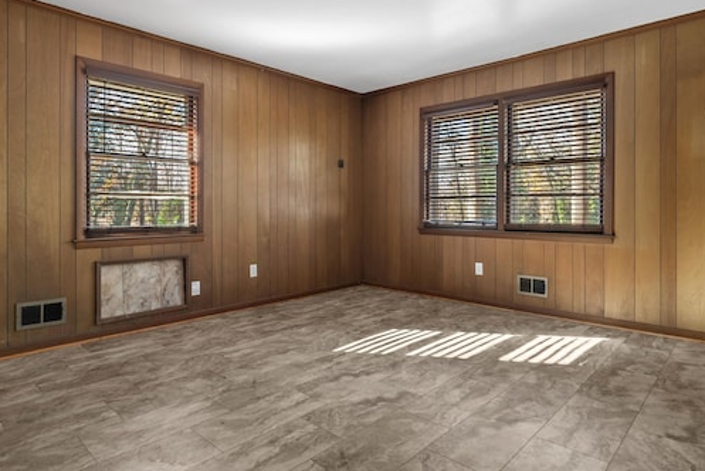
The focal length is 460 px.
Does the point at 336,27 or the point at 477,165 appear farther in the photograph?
the point at 477,165

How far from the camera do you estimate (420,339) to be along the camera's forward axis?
3.57 m

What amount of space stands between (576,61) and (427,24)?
1.44 meters

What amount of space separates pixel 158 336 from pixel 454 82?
3757 millimetres

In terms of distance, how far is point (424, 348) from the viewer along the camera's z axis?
132 inches

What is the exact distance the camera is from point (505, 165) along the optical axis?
4.51 m

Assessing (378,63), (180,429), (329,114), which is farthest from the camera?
(329,114)

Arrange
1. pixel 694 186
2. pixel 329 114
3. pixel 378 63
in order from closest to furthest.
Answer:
1. pixel 694 186
2. pixel 378 63
3. pixel 329 114

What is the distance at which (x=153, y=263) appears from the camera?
13.1 ft

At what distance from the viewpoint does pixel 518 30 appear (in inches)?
145

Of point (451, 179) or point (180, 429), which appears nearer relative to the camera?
point (180, 429)

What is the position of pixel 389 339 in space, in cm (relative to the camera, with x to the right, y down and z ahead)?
(28, 79, 358)

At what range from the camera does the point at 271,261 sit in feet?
16.2

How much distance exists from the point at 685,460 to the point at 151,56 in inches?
172

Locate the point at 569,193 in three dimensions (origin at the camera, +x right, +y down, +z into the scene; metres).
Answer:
(1.95, -0.38, 4.12)

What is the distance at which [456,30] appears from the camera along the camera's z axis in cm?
370

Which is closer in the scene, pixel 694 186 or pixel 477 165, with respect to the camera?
pixel 694 186

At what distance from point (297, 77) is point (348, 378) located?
3450 millimetres

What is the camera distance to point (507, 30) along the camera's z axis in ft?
12.1

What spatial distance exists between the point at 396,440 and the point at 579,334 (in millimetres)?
2299

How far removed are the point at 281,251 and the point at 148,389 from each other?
8.20 ft

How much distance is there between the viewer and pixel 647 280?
3.71m

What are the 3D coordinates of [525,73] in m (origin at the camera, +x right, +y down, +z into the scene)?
(1.64, -1.54, 4.32)
